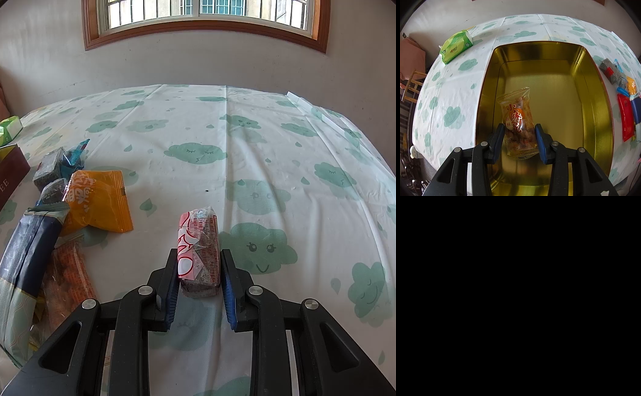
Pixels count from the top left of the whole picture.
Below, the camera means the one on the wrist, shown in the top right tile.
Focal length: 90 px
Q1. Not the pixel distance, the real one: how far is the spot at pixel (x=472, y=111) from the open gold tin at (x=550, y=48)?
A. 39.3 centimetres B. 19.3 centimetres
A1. B

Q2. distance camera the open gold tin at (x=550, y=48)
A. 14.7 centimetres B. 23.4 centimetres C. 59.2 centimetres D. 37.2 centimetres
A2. A

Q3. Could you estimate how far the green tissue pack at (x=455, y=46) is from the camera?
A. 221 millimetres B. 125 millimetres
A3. A

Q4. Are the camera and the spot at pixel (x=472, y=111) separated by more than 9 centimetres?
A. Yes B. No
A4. A

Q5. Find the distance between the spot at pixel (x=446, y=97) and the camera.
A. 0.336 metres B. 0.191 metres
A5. B

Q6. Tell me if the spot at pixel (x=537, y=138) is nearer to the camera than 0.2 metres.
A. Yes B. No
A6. A

